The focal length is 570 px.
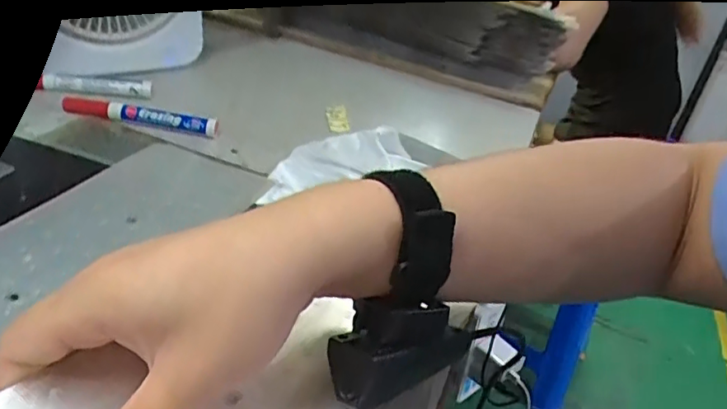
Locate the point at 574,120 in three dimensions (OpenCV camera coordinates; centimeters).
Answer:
(50.4, -20.0, 134.9)

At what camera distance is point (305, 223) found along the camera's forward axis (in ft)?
0.755

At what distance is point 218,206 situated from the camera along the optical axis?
421 millimetres

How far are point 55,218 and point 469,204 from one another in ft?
0.916

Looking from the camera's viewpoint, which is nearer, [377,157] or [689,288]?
[689,288]

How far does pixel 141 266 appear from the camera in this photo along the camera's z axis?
0.214 meters

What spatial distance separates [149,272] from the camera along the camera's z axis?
212mm

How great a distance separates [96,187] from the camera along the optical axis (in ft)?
1.361

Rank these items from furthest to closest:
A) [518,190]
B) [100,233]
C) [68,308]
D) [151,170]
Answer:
[151,170], [100,233], [518,190], [68,308]

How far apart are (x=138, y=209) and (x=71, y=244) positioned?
0.052 metres

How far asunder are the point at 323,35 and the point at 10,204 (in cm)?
51.3

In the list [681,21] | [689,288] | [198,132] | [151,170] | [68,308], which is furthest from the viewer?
[681,21]

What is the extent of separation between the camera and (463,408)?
37.70 inches

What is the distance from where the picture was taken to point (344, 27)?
33.18 inches

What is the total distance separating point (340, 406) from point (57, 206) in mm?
261

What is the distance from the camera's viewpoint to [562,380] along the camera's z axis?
1.546 metres

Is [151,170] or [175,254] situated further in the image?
[151,170]

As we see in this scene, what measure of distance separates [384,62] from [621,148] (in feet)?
1.789

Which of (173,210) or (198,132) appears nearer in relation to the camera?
(173,210)

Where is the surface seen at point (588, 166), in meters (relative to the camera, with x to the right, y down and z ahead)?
(0.128, -0.022, 0.322)

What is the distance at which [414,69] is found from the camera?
803 mm

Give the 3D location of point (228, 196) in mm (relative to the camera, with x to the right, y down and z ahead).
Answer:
(-104, -6, 434)

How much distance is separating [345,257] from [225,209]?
0.699 feet
